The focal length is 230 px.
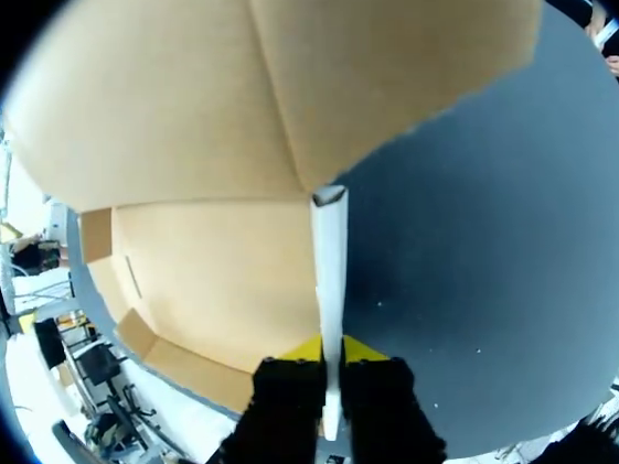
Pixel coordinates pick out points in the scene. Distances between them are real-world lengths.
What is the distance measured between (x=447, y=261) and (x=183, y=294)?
182mm

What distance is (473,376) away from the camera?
118 millimetres

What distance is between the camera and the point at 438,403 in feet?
0.413

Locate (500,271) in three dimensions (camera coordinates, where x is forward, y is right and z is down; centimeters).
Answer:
(11.7, 13.0, 2.5)

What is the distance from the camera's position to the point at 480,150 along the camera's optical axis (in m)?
0.122

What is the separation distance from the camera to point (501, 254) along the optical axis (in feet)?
0.385

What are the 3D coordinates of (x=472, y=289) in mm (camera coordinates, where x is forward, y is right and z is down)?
(123, 109, 37)

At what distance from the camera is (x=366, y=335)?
0.145 m

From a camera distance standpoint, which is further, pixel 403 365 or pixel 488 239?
pixel 488 239

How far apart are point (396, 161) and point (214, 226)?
119mm

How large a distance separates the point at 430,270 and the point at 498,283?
2.15 inches

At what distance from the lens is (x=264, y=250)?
4.51 inches

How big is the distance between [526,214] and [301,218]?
0.518 ft

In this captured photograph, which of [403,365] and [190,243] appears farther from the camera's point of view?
[190,243]

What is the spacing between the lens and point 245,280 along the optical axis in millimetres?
123

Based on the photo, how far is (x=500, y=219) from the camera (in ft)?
0.387

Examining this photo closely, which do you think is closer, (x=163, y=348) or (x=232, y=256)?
(x=232, y=256)
